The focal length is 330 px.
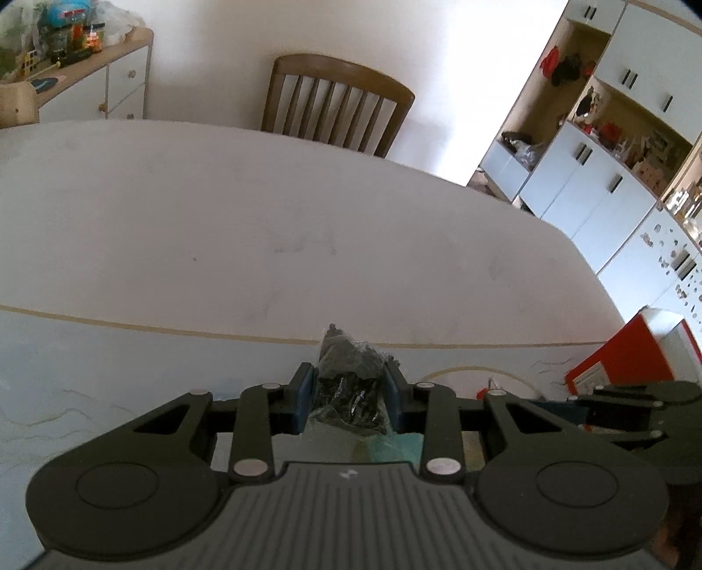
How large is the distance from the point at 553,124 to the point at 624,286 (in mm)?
1657

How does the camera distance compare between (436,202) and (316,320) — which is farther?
(436,202)

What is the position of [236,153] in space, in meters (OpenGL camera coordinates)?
(-0.125, 0.159, -0.335)

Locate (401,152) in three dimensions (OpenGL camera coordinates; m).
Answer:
(0.207, 0.528, -1.147)

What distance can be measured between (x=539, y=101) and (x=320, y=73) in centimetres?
257.5

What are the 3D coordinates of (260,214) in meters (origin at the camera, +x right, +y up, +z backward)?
(-0.076, 0.071, -0.281)

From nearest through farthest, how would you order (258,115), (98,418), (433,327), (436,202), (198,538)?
(198,538), (98,418), (433,327), (436,202), (258,115)

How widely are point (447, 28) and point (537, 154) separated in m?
1.884

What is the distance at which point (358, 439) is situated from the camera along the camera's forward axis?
0.181m

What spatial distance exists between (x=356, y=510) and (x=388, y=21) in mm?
1119

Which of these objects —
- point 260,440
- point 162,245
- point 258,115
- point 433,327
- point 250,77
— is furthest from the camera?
point 258,115

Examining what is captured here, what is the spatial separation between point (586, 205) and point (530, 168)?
25.86 inches

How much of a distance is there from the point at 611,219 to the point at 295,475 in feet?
7.686

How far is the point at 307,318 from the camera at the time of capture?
0.227m

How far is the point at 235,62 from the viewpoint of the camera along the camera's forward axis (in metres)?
0.776

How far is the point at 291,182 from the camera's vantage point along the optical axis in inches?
12.95

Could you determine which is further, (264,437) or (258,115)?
(258,115)

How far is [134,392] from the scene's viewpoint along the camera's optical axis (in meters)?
0.152

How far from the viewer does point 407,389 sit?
11.3 centimetres

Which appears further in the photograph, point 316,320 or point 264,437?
point 316,320

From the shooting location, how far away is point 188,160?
301 mm

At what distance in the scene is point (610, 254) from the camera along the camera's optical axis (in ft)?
5.180

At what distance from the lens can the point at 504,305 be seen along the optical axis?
12.45 inches
